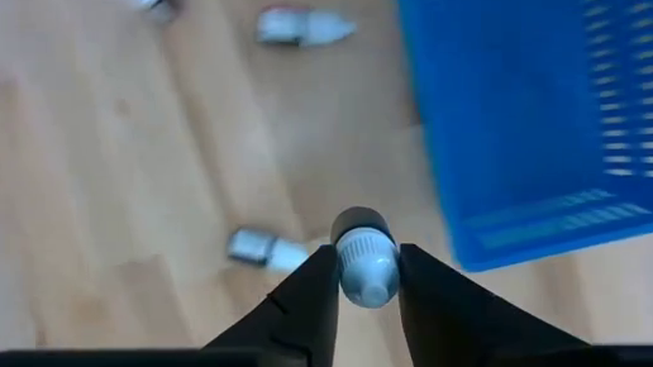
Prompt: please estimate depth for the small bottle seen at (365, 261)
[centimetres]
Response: 9.7

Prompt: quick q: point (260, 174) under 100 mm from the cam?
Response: nope

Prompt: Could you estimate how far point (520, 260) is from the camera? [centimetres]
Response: 17.9

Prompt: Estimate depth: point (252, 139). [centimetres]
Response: 23.7

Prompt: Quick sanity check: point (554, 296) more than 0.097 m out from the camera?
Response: yep

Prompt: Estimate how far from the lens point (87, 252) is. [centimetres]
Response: 24.8

